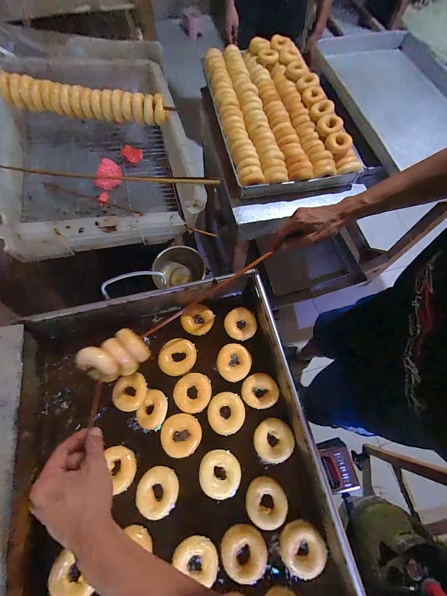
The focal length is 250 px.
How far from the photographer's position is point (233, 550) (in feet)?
1.35

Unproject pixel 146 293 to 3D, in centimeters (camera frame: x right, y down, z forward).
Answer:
(-15.1, -0.9, 49.0)

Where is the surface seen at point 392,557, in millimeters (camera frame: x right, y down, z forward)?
(495, 761, 733)

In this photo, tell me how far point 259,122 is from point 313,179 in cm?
25.6

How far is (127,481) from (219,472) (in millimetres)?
163

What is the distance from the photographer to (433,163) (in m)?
0.36

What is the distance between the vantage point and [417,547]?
744 mm

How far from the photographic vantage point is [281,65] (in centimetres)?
88.6

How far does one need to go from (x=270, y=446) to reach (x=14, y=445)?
0.42m

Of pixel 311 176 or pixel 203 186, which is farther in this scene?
pixel 311 176

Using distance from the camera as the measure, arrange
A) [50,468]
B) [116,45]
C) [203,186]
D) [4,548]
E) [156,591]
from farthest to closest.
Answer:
1. [116,45]
2. [203,186]
3. [4,548]
4. [50,468]
5. [156,591]

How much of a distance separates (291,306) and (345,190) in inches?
21.82

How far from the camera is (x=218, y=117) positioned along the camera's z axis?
82.1cm

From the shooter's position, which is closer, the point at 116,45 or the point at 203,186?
the point at 203,186

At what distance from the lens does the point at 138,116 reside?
0.71 metres

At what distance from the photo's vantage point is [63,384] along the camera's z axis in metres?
0.51

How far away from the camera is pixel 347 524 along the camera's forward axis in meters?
0.83

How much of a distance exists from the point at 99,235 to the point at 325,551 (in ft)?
2.33

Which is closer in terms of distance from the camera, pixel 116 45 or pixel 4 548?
pixel 4 548

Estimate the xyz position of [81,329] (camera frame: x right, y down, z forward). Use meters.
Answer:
(-0.320, 0.071, 0.565)

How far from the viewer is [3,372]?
16.76 inches

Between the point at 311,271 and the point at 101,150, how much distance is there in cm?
102.4

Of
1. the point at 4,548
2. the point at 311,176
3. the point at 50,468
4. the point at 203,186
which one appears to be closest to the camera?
the point at 50,468
